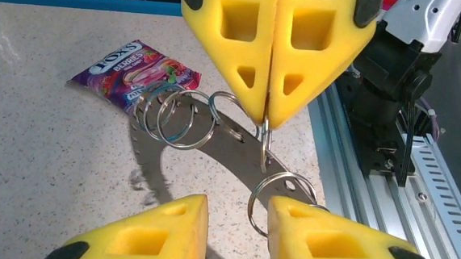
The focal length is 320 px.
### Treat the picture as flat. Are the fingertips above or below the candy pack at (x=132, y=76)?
below

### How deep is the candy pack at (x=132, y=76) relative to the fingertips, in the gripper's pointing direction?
35.4 cm

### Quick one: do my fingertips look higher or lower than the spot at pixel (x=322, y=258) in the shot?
higher

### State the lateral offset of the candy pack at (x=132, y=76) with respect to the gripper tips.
left 15.6 cm

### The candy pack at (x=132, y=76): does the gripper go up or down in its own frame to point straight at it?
down

